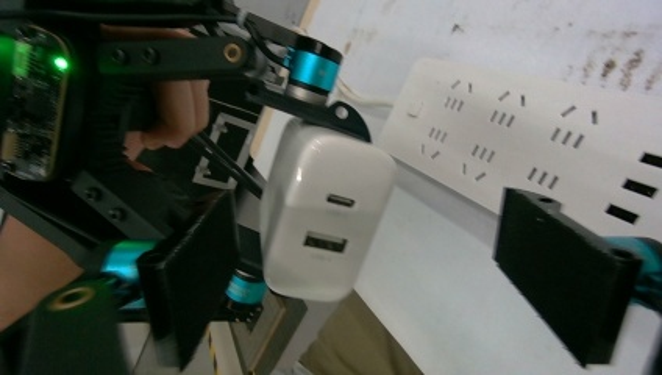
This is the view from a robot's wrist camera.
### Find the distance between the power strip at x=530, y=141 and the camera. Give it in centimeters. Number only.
20.1

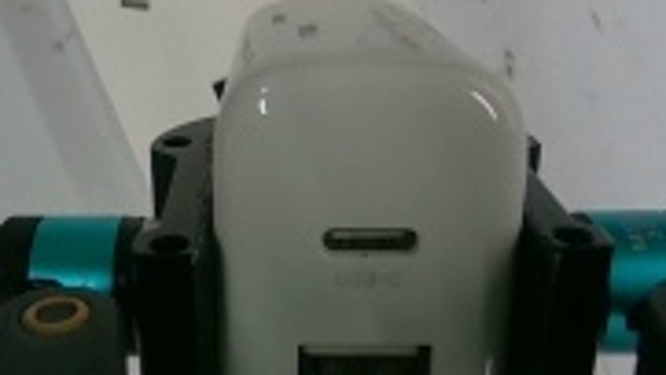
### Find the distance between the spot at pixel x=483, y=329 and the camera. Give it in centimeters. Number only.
8.6

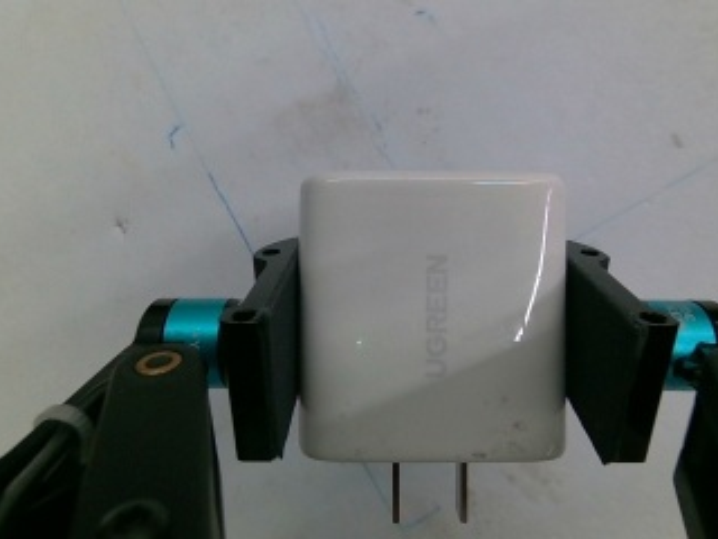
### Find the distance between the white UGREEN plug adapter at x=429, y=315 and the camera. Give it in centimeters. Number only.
8.9

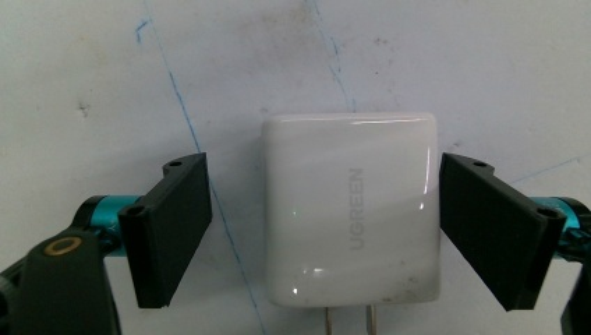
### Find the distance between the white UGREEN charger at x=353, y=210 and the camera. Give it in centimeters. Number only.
7.8

